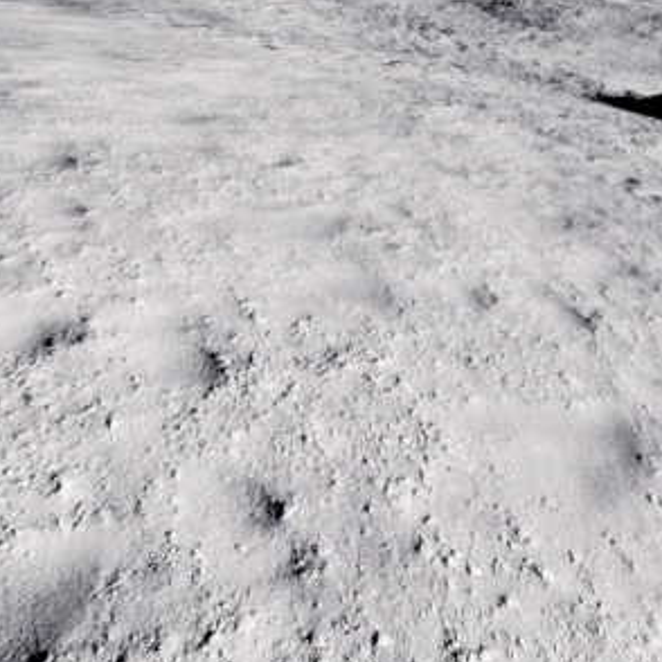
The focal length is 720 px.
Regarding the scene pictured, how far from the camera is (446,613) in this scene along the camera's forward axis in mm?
3910

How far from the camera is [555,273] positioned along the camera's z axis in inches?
338

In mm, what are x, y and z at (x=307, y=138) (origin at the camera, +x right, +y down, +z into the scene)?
(-383, -3239, 11587)

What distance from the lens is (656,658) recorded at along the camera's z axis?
157 inches

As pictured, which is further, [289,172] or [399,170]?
[399,170]

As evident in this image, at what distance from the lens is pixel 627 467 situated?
17.7 feet

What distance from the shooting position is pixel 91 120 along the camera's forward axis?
31.7ft

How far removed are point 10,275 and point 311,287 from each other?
8.44 feet

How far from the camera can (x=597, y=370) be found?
6.62 m

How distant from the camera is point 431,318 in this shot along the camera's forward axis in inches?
266

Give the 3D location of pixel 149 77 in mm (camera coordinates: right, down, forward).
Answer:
(-3389, -4782, 12924)

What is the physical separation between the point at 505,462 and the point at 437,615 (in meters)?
1.48

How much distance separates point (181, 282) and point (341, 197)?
362 centimetres

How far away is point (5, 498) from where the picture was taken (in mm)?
3865

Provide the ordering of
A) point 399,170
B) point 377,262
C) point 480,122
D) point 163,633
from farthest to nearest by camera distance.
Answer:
point 480,122 > point 399,170 > point 377,262 > point 163,633

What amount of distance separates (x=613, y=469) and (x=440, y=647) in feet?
7.35

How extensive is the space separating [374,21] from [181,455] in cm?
4695

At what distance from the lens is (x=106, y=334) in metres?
5.31

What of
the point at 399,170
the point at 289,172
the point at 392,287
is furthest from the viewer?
the point at 399,170

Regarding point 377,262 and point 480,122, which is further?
point 480,122

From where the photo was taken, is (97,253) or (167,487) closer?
(167,487)

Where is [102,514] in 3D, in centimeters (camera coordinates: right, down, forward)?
(-116, 90, 393)

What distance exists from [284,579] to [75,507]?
1131 millimetres
